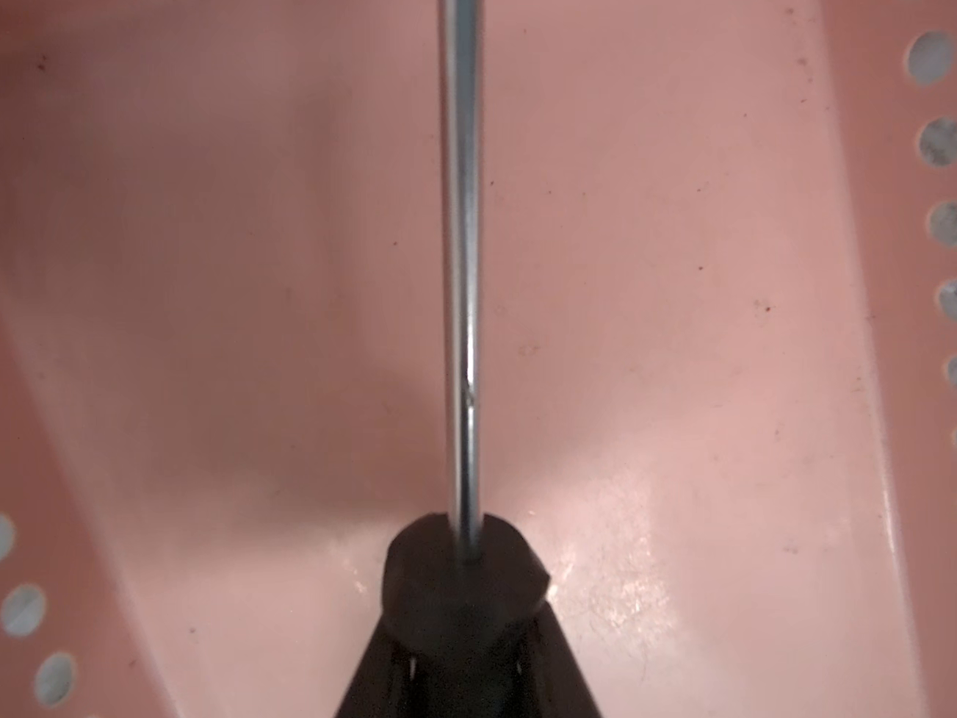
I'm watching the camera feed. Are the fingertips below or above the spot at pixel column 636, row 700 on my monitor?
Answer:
above
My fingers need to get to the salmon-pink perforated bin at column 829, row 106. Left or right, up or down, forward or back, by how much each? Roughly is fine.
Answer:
right 3 inches, up 3 inches, forward 2 inches
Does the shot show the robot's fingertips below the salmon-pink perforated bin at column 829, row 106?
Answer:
yes
